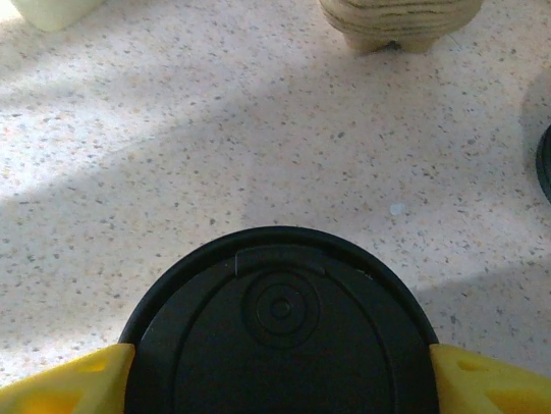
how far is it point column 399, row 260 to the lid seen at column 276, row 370 ~16.4 centimetres
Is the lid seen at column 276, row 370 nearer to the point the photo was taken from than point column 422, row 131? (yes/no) yes
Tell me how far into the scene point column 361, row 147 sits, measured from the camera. ~27.0 centimetres
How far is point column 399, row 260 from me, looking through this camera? ~23.7 centimetres
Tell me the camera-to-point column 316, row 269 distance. ~10.3 centimetres
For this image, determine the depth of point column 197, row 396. ~8.9 centimetres
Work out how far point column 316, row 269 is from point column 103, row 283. ~19.0 centimetres
